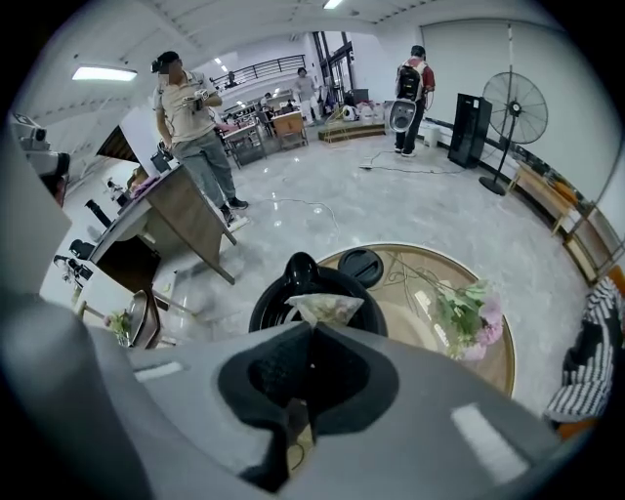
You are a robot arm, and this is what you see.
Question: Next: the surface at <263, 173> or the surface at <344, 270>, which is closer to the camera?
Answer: The surface at <344, 270>

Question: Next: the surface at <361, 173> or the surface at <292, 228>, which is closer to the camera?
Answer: The surface at <292, 228>

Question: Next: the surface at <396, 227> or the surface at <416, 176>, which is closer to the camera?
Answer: The surface at <396, 227>

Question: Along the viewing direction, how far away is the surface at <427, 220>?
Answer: 97.0 centimetres

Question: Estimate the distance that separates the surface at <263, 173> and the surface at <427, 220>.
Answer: 239.2 centimetres

